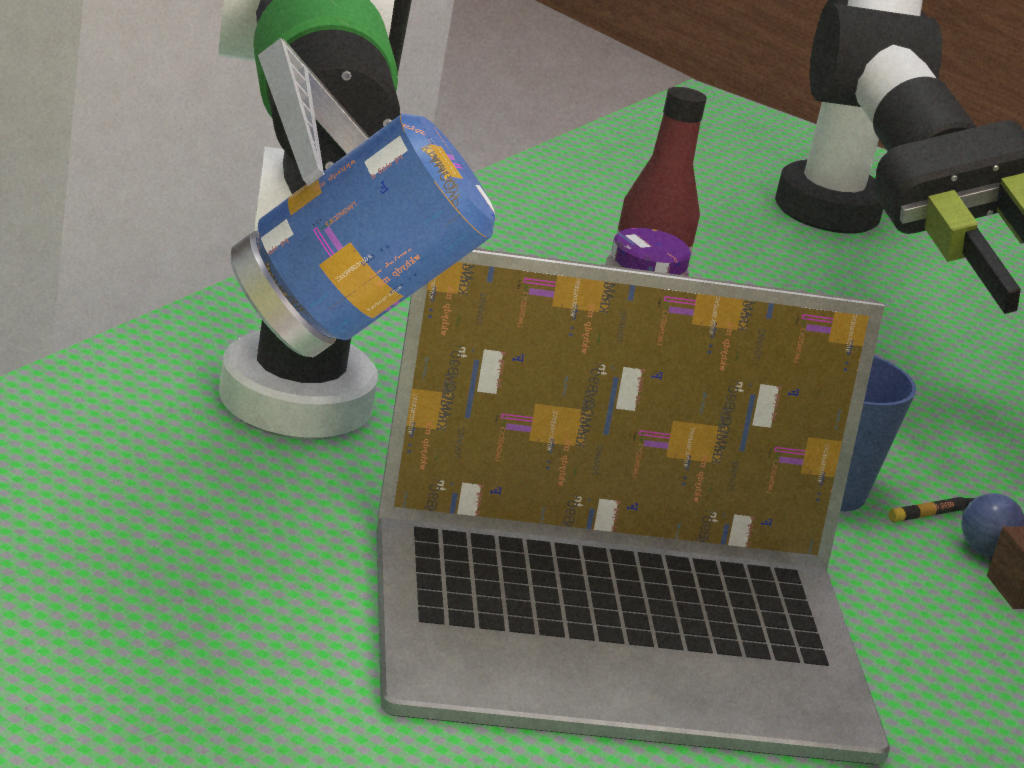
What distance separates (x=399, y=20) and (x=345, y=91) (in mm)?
296

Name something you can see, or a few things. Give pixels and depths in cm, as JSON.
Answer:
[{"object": "laptop", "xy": [624, 508], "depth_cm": 147.0}, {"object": "ball", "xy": [989, 520], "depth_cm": 155.3}]

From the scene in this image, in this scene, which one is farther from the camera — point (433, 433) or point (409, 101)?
point (409, 101)

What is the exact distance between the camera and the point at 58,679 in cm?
125.9

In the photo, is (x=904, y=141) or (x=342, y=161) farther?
(x=904, y=141)

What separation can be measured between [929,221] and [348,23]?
656 mm

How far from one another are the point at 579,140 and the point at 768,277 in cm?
31.3

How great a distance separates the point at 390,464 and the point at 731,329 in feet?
0.791

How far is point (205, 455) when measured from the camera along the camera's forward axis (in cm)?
151.1

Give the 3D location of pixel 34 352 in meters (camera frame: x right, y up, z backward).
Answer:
(-0.590, 0.039, -2.708)

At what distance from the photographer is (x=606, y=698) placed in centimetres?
131.6

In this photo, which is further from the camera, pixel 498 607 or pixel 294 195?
pixel 498 607

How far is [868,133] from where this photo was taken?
206.2 cm

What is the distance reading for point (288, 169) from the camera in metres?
1.480

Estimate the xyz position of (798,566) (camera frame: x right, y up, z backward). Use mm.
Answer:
(195, -124, -1494)

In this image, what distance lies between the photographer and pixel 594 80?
469.1 centimetres

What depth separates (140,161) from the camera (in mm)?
2697

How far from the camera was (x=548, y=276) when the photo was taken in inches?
55.74
